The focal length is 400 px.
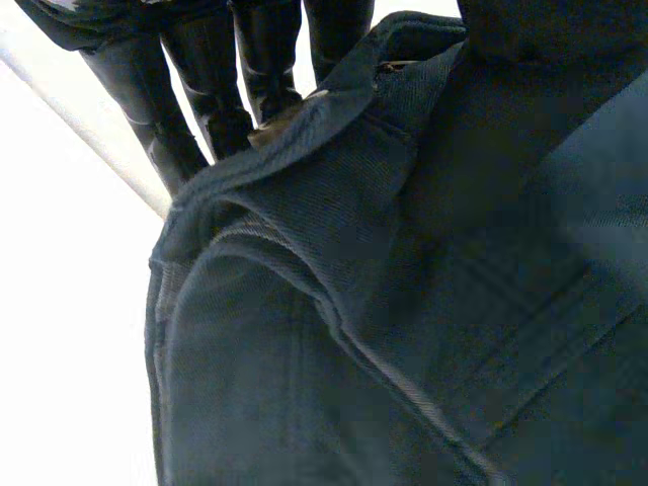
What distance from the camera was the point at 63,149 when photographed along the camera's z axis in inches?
18.29

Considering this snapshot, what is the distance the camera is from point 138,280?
49.4 centimetres

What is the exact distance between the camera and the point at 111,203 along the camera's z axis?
1.600 ft

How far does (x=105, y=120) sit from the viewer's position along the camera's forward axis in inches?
19.13

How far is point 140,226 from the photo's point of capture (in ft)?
1.645

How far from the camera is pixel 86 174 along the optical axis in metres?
0.476

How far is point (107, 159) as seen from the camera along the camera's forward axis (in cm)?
49.6

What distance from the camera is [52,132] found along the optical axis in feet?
1.507

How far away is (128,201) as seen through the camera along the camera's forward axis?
500mm
